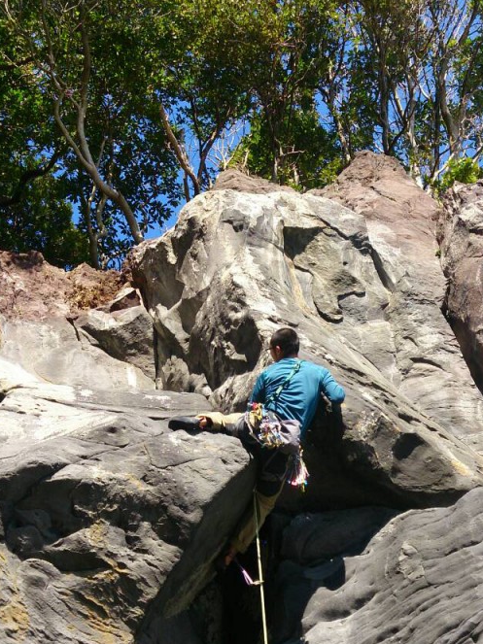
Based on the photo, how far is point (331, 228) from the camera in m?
14.6

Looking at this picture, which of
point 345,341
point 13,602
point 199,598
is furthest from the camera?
point 345,341

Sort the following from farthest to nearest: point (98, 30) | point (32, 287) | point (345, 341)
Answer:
point (98, 30) → point (32, 287) → point (345, 341)

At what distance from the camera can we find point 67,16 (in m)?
20.3

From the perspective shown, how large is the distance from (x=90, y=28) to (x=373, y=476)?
13469 mm

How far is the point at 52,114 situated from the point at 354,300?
10.7 meters

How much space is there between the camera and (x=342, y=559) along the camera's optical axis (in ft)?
34.7

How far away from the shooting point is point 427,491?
10.6 metres

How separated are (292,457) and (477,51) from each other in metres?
18.4

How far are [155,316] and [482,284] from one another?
4315 millimetres

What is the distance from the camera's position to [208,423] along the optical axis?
10.1 meters

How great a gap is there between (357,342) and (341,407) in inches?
115

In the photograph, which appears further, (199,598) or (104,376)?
(104,376)

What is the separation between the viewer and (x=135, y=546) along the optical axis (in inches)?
366

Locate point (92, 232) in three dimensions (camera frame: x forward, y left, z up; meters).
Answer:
(22.28, 3.03, 1.82)

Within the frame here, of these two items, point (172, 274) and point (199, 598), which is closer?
point (199, 598)

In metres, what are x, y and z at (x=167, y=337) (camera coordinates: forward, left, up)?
(14.07, 0.96, -0.20)

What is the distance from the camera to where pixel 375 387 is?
449 inches

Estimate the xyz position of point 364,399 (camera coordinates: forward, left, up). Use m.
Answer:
(10.89, -1.25, -0.79)

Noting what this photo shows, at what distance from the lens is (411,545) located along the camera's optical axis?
9.84m

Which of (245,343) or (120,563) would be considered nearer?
(120,563)

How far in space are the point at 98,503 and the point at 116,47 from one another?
1448cm

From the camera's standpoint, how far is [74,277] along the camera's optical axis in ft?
53.6
